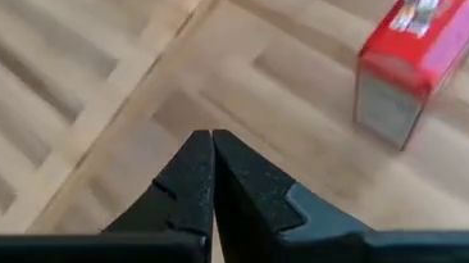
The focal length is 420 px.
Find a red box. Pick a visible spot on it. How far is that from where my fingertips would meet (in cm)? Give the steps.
Where the fingertips would meet: at (216, 145), depth ≈ 10.9 cm
Red box: at (419, 44), depth ≈ 20.9 cm
Ahead = object depth - fingertip depth = 20.9 - 10.9 = 10.0 cm
Right of the fingertips ≈ 11.2 cm
Down from the fingertips ≈ -3.4 cm
Straight-line distance = √(ahead² + right² + down²) = √(10.0² + 11.2² + (-3.4)²) = 15.4 cm
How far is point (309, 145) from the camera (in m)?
0.330
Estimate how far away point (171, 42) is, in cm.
20.8
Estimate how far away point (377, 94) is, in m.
0.248
